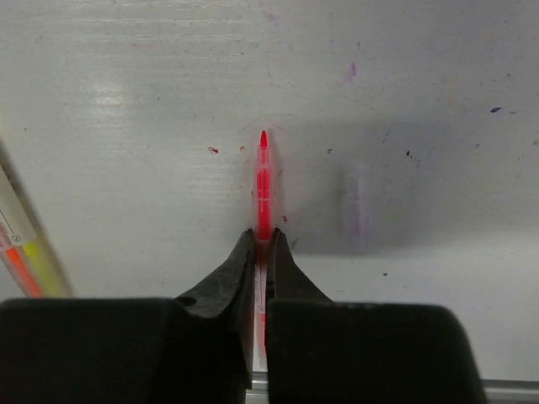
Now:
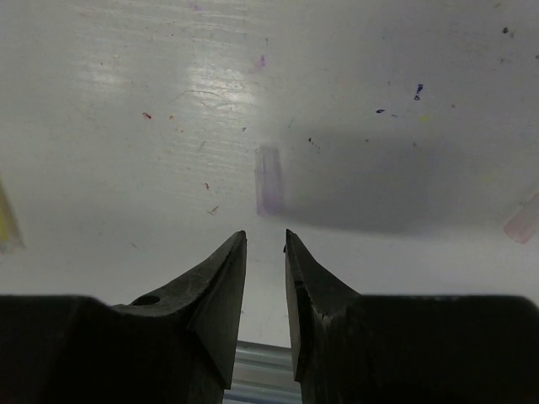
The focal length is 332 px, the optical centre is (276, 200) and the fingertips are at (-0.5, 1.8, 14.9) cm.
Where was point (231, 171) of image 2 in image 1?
[313, 199]
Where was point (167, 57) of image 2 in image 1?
[236, 80]
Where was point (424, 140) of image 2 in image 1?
out of view
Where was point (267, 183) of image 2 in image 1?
[356, 208]
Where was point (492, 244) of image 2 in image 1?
out of view
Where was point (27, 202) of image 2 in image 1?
[78, 259]
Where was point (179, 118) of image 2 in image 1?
[252, 148]
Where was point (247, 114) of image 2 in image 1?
[333, 133]
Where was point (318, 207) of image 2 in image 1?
[417, 228]
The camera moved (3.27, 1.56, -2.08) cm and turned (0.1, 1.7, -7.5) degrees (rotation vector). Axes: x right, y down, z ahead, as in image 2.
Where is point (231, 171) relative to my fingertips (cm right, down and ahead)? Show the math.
In image 1: (313, 199)
Lens distortion: small
Without the rotation = (313, 199) rotated by (-0.1, -1.7, 7.5) degrees = (303, 204)
Shift in x = 303 - 231 = 72 px
Pixels from centre = 303 - 276 = 27 px
Depth = (focal length * move right - pixels from centre * move ahead) / shift = (332 * 3.27 - 27 * (-2.08)) / 72 = (1085.64 - (-56.16)) / 72 = 1141.8 / 72 = 15.9 cm
Right of the camera = (x - centre x) * depth / focal length = (231 - 276) * 15.9 / 332 = -2.2 cm
Down from the camera = (y - centre y) * depth / focal length = (171 - 200) * 15.9 / 332 = -1.4 cm
From the fingertips = (right, down, depth) - fingertips = (-2.2, -1.4, 15.9) - (-0.5, 1.8, 14.9) = (-1.7, -3.2, 1.0) cm
Would the fingertips close on that exact spot? no
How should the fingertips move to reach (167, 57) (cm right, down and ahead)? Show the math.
In image 1: (236, 80)
Lens distortion: small
Without the rotation = (236, 80) rotated by (-0.1, -1.7, 7.5) degrees = (242, 75)
Shift in x = 242 - 167 = 75 px
Pixels from centre = 242 - 276 = -34 px
Depth = (focal length * move right - pixels from centre * move ahead) / shift = (332 * 3.27 - (-34) * (-2.08)) / 75 = (1085.64 - 70.72) / 75 = 1014.92 / 75 = 13.5 cm
Right of the camera = (x - centre x) * depth / focal length = (167 - 276) * 13.5 / 332 = -4.4 cm
Down from the camera = (y - centre y) * depth / focal length = (57 - 200) * 13.5 / 332 = -5.8 cm
From the fingertips = (right, down, depth) - fingertips = (-4.4, -5.8, 13.5) - (-0.5, 1.8, 14.9) = (-3.9, -7.6, -1.4) cm
Would the fingertips close on that exact spot? no
